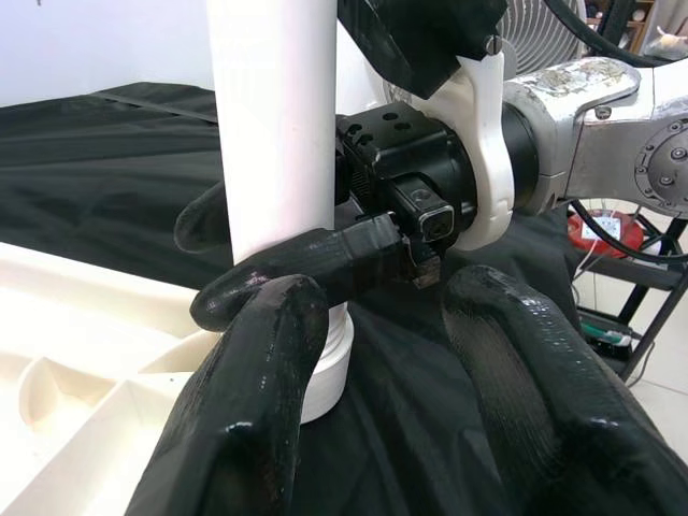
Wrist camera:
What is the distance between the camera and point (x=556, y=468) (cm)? 6 cm
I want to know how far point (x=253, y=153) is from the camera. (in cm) 13 cm
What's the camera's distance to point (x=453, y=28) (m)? 0.11 m
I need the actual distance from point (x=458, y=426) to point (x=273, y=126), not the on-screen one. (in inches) 6 in
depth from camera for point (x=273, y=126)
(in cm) 13 cm
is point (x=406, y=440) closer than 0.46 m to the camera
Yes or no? Yes
